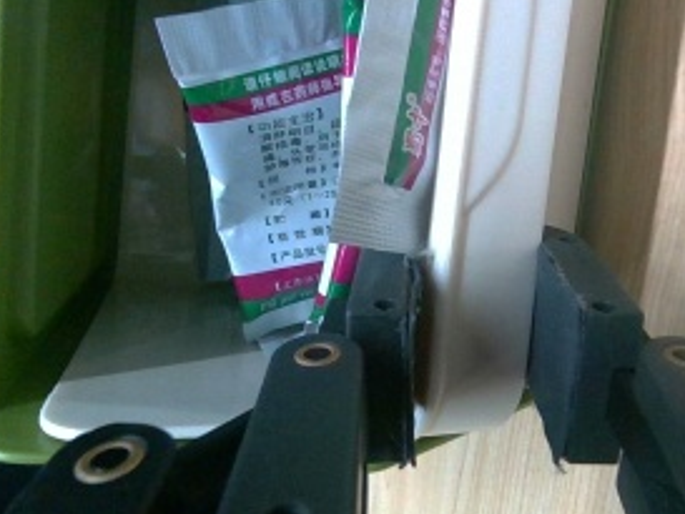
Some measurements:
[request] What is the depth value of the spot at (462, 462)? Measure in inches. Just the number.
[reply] 7.8
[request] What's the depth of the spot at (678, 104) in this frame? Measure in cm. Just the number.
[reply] 11.2
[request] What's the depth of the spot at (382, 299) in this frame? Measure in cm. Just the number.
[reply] 7.7
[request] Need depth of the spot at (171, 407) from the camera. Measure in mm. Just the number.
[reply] 90
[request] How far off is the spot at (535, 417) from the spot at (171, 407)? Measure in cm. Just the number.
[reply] 11.0
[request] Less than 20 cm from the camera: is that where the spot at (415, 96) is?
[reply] Yes.
